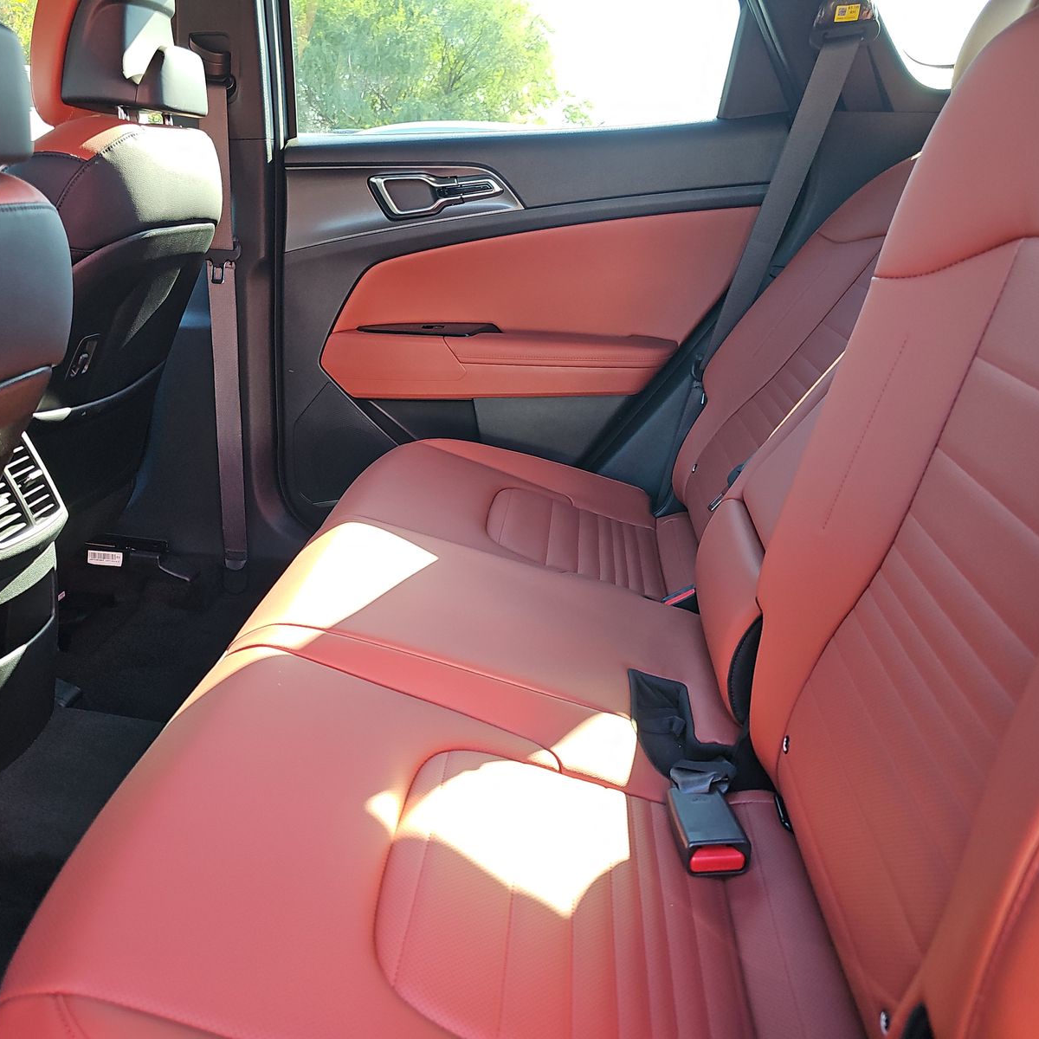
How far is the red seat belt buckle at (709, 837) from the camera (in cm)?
81.0
